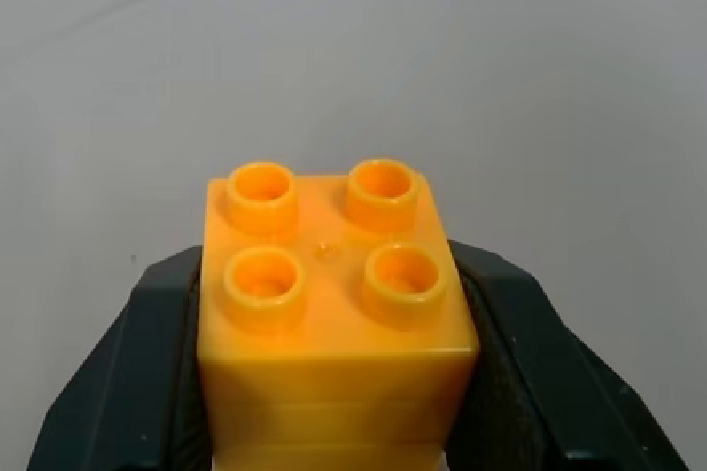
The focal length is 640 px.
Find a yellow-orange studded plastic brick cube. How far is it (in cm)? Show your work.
Pixel: (340, 337)
Edges: (199, 335), (473, 331)
Size in the image = sqrt((473 - 199)^2 + (335 - 331)^2) = 274 px
Actual size: about 3.1 cm
Depth = focal length * actual size / size in the image = 640 * 3.1 / 274 = 7.2 cm
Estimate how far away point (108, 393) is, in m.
0.062
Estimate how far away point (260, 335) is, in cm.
7.0
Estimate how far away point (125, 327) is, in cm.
7.1
